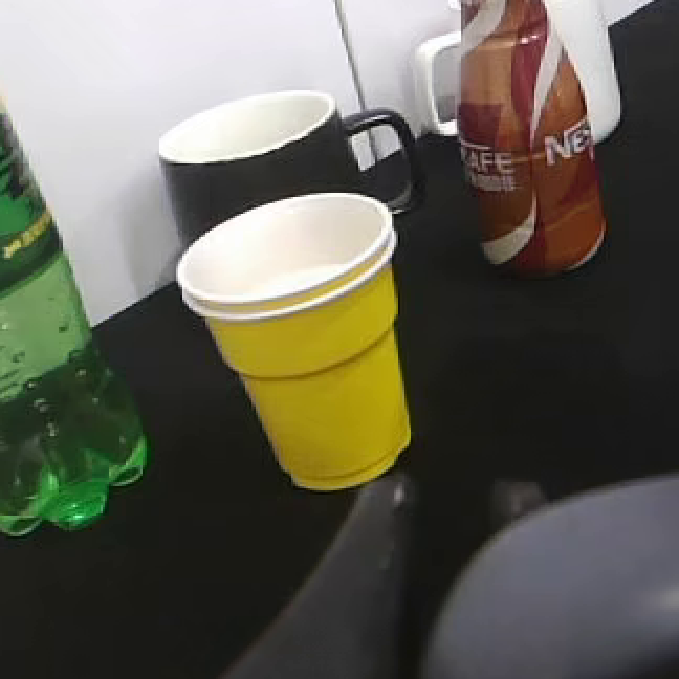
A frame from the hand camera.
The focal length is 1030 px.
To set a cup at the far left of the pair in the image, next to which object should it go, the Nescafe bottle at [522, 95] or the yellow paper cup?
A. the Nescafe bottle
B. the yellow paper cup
B
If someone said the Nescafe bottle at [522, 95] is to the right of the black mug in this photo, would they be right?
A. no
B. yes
B
